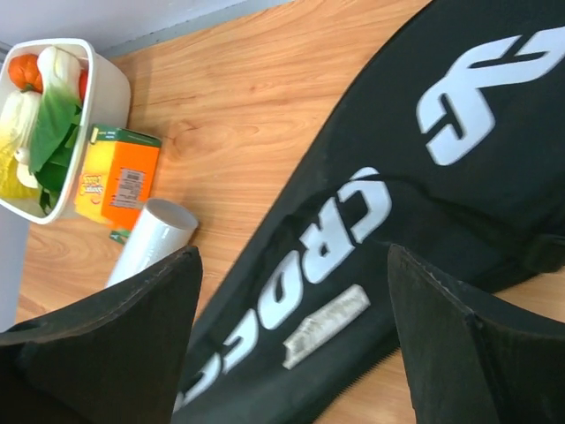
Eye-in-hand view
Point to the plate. There isn't a plate in this view.
Where in the image can you see a small white tag? 326,326
